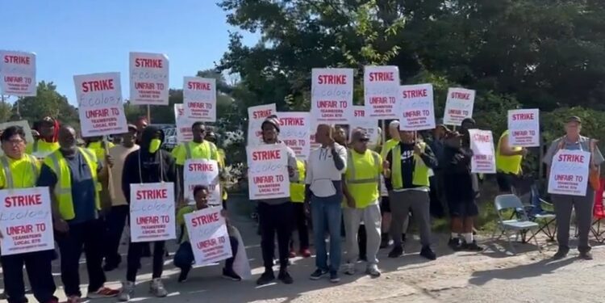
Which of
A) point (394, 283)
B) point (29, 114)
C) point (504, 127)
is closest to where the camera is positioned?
point (394, 283)

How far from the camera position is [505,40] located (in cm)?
1836

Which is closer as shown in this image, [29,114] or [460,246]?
[460,246]

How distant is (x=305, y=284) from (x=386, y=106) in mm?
2817

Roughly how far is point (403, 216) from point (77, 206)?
4.45 meters

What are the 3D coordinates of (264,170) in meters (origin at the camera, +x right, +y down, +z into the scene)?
(-0.45, 0.23, 8.30)

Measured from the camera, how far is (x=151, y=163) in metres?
7.98

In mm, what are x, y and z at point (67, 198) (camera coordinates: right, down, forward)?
(-2443, 486, 7363)

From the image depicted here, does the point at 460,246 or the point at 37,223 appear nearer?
the point at 37,223

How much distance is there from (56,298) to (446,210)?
7018 mm

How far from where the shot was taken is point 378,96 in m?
9.74

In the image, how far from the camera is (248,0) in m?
18.1

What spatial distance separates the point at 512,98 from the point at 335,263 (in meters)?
9.50

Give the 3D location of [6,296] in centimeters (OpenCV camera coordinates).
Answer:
(-326, 159, 782)

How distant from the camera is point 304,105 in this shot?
1323 cm

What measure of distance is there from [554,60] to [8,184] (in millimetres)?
15139

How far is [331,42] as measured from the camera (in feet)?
58.6

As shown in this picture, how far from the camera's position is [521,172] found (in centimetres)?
1250

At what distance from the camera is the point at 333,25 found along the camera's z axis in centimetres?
1761

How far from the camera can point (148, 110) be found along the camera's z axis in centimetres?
906

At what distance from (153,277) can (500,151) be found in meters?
6.03

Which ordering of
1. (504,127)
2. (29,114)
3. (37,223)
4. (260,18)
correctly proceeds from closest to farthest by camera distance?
(37,223)
(504,127)
(260,18)
(29,114)

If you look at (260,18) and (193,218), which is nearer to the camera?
(193,218)
